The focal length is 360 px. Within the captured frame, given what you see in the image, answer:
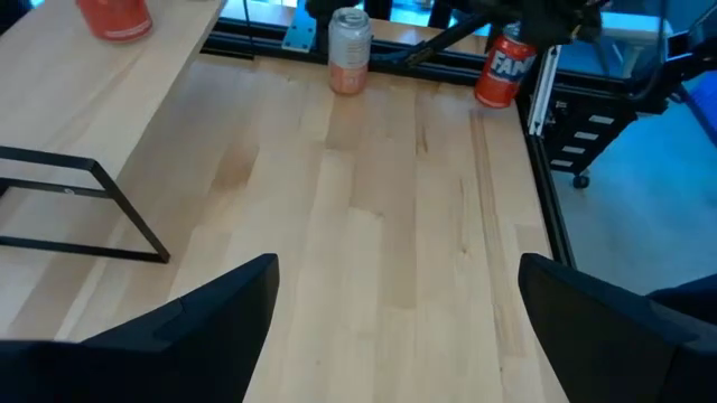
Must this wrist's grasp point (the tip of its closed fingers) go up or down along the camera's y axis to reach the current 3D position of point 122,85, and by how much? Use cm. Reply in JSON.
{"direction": "up", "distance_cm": 14.3}

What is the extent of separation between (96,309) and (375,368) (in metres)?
0.306

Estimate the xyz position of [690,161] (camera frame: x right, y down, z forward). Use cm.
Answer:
(171.4, -22.7, 187.1)

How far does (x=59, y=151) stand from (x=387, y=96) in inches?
18.17

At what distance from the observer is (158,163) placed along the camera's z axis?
497 mm

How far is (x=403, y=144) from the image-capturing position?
57.0 centimetres

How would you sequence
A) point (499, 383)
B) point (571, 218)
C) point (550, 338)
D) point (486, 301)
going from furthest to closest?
point (571, 218), point (486, 301), point (499, 383), point (550, 338)

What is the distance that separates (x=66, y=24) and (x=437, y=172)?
499 mm

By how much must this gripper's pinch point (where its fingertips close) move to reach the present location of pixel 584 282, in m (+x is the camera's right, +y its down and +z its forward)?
(0.041, -0.001, -0.027)

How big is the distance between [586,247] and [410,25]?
124.7cm

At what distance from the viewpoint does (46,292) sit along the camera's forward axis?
0.389 metres

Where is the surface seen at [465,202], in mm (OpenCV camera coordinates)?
(149, -5, 521)

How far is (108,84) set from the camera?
0.370 metres

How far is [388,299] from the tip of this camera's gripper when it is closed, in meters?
0.332

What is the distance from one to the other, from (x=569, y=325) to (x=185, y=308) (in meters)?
0.083

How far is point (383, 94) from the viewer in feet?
2.070

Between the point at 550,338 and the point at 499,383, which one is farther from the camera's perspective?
the point at 499,383

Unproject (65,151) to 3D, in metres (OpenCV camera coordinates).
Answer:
(-0.263, -0.048, 0.318)

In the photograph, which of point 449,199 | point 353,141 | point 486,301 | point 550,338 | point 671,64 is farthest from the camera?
point 671,64

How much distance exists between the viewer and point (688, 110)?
2.122 m

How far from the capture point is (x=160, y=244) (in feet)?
1.312

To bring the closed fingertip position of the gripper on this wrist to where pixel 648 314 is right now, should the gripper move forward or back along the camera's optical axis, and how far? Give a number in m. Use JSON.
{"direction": "back", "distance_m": 0.043}

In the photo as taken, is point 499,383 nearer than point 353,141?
Yes

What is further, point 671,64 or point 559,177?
point 559,177

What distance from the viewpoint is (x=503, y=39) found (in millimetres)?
534

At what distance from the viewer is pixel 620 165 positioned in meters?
1.800

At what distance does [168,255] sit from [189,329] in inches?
16.11
